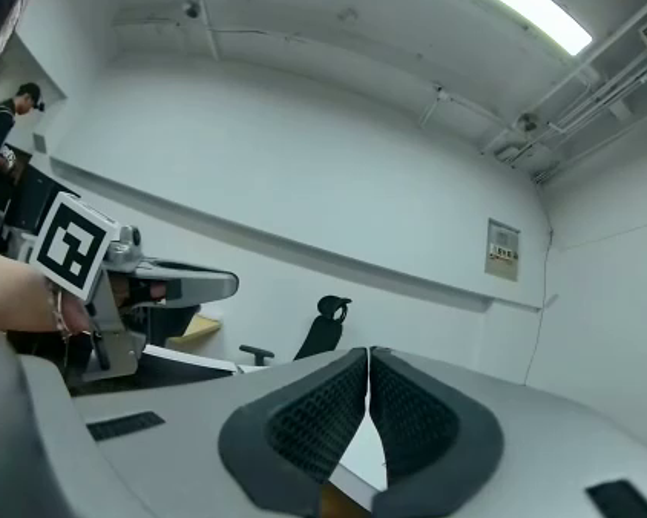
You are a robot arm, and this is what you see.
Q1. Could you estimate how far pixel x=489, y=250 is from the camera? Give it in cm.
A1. 176.9 centimeters or so.

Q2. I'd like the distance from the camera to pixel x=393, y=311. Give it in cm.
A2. It's roughly 179.6 centimeters from the lens.

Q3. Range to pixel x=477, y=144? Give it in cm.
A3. Estimated at 190.3 centimeters.

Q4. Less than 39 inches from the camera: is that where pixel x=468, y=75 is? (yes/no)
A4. no

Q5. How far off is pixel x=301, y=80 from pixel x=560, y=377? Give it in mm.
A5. Approximately 3753 millimeters.

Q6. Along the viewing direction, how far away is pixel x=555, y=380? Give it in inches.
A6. It's about 53.1 inches away.

